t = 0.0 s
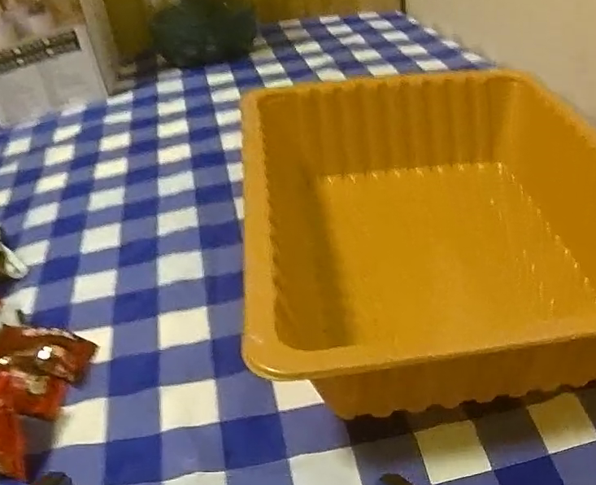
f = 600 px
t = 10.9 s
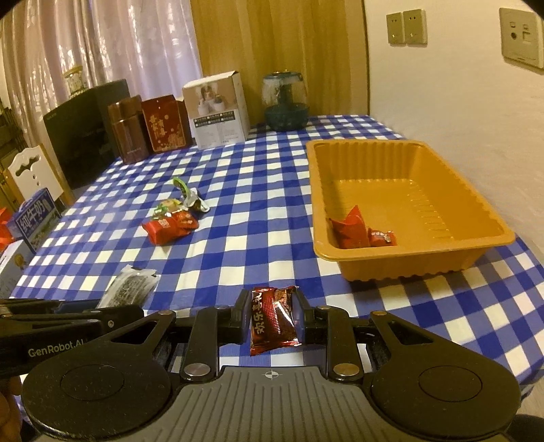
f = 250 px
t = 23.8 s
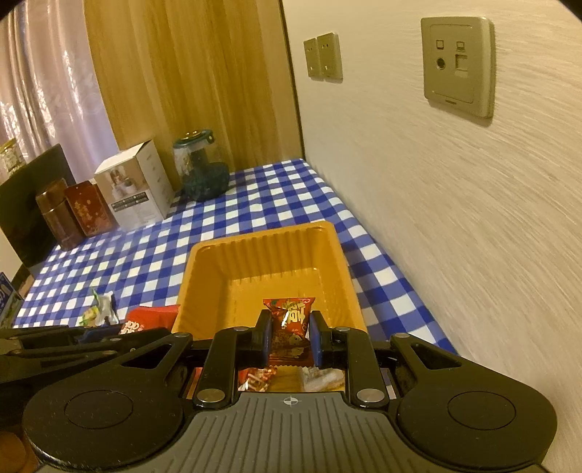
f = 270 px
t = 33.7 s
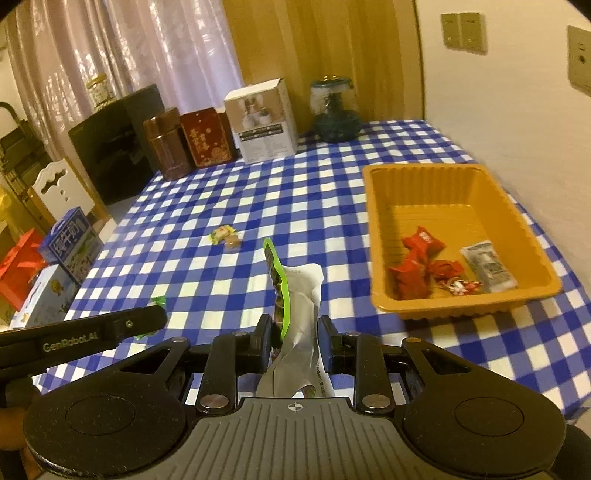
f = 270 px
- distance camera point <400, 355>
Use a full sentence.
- The camera is separated from point <400, 355> by 83 mm.
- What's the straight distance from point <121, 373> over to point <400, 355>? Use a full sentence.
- As the crow flies, point <121, 373> to point <400, 355> is 85 mm.
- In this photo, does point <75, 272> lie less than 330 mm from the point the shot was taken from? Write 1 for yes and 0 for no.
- 0
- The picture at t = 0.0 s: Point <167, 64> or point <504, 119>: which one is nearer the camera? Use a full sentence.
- Of point <504, 119> and point <167, 64>, the one nearer the lens is point <504, 119>.
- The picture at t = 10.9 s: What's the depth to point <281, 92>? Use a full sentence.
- The estimated depth of point <281, 92> from the camera is 584 mm.
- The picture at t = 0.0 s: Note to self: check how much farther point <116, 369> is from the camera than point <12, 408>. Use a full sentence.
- The depth of point <116, 369> minus the depth of point <12, 408> comes out to 51 mm.
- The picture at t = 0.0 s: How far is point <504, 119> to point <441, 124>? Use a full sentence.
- Going straight from point <504, 119> to point <441, 124> covers 48 mm.
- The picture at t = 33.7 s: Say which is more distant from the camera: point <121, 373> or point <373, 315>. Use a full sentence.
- As for point <121, 373> and point <373, 315>, the farther away is point <373, 315>.
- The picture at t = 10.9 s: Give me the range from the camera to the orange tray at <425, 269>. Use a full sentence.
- The orange tray at <425, 269> sits 218 mm from the camera.
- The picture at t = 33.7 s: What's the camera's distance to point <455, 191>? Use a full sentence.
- By my estimate, point <455, 191> is 391 mm from the camera.
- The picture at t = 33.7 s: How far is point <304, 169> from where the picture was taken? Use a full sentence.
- The depth of point <304, 169> is 586 mm.
